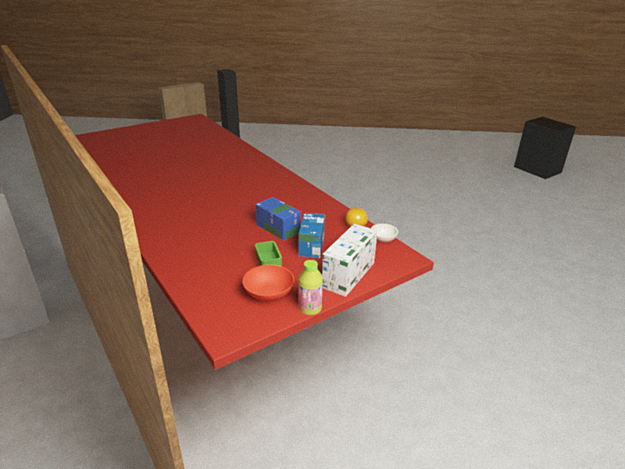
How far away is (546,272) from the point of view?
2464mm

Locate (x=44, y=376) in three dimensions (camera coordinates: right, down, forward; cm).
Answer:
(-102.6, 54.3, 182.3)

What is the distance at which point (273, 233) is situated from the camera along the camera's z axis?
1436 millimetres

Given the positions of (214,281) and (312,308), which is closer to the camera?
(312,308)

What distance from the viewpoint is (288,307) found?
1.156 meters

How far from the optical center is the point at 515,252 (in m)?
2.617

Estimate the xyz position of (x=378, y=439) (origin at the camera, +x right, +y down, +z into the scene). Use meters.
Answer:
(0.224, 0.696, 1.614)

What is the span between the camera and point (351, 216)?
1446mm

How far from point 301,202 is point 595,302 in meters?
1.580

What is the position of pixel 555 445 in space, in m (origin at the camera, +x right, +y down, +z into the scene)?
(0.821, 0.713, 1.604)

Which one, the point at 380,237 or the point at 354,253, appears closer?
the point at 354,253

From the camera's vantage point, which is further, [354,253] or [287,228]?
[287,228]

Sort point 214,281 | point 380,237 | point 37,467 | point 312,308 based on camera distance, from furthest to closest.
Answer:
point 37,467, point 380,237, point 214,281, point 312,308

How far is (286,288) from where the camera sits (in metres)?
1.201

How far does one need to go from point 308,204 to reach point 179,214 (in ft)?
1.395

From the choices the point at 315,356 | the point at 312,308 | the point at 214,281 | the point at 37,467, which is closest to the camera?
the point at 312,308

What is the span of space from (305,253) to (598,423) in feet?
4.102

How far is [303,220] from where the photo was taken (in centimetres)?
136.5

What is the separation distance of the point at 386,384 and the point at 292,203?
2.584ft

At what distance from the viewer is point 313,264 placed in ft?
3.575

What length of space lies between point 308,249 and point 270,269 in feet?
0.464

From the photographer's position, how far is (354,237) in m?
1.237

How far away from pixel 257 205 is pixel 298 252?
0.220 metres
